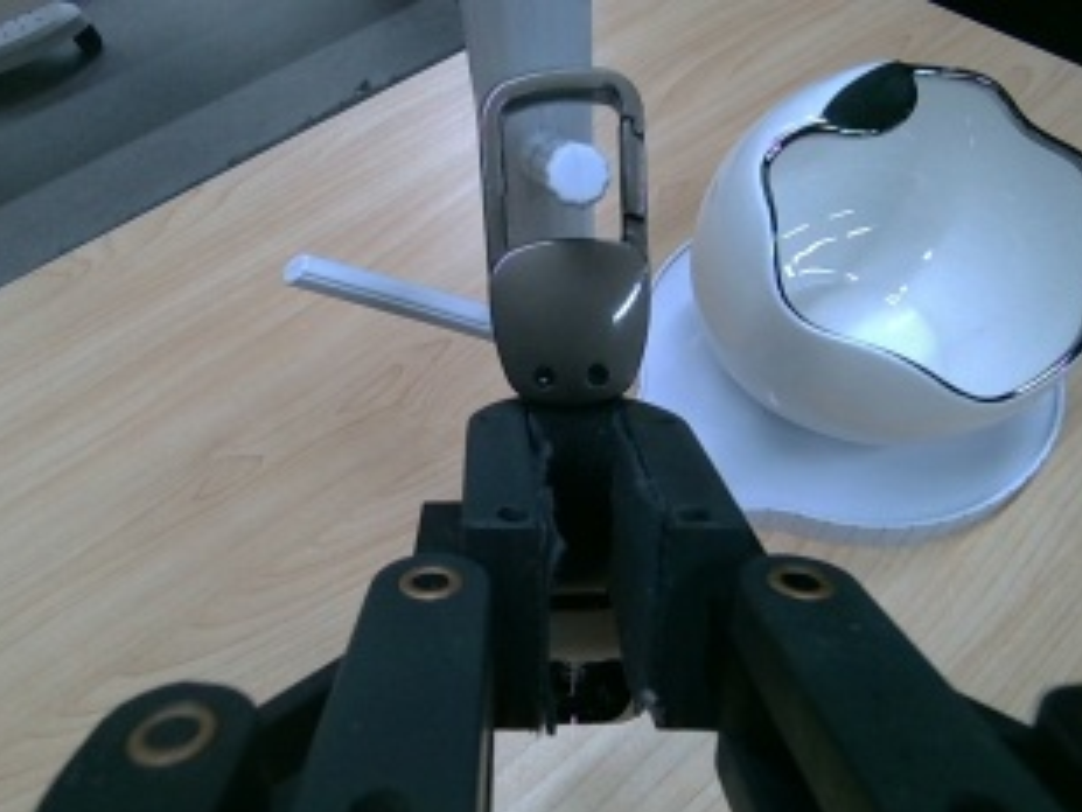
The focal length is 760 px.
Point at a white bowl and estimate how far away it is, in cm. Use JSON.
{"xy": [908, 218], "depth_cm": 30.0}
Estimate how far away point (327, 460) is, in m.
0.323
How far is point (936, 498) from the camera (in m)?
0.276
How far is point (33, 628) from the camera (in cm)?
29.3
